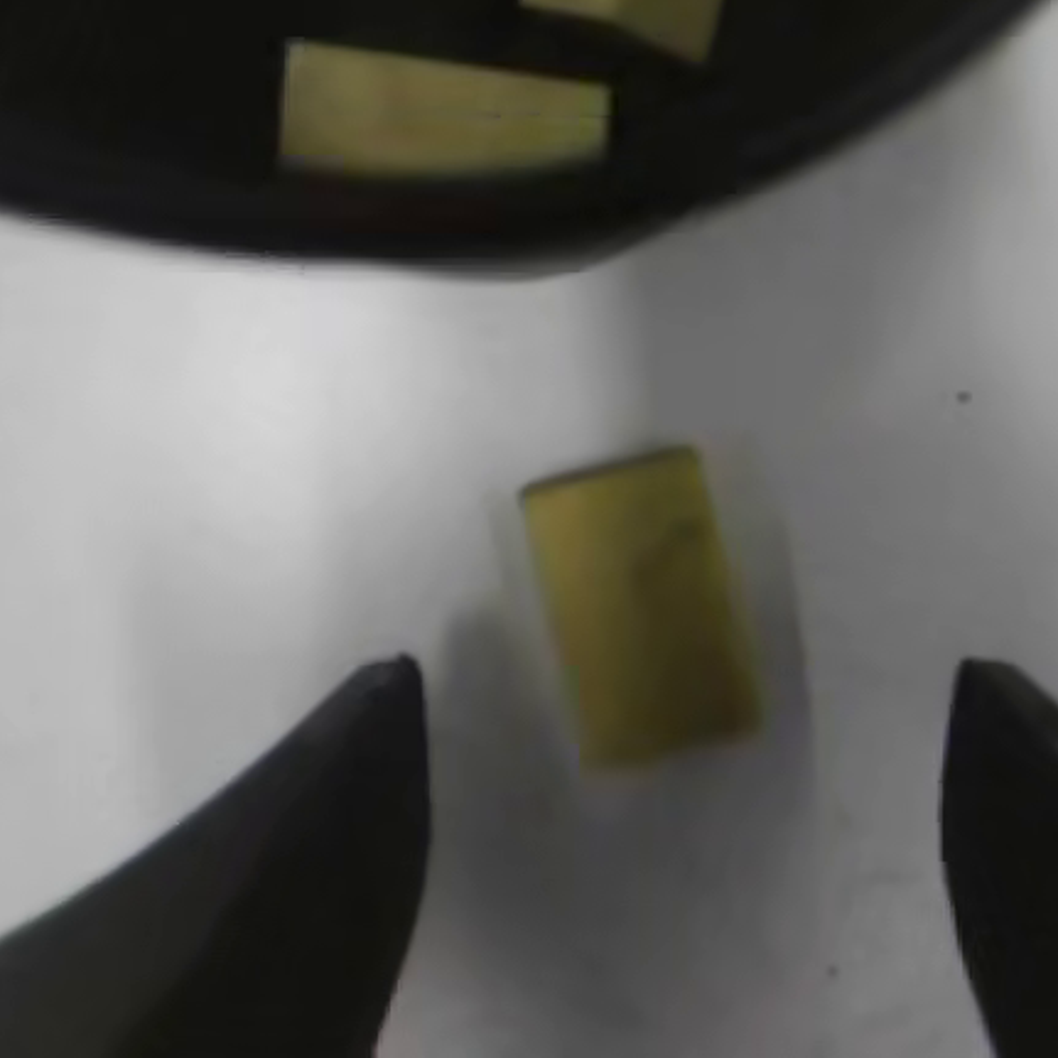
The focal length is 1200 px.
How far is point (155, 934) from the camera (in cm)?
7.2
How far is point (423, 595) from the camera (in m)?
0.147
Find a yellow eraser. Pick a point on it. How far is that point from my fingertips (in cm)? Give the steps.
Where the fingertips would meet: at (681, 739), depth ≈ 12.0 cm
Yellow eraser: at (627, 548), depth ≈ 13.9 cm
Forward = object depth - fingertip depth = 13.9 - 12.0 = 1.9 cm
Right of the fingertips ≈ -0.6 cm
Down from the fingertips ≈ -1.7 cm
Straight-line distance = sqrt(forward^2 + right^2 + down^2) = sqrt(1.9^2 + (-0.6)^2 + (-1.7)^2) = 2.6 cm
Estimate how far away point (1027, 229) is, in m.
0.150
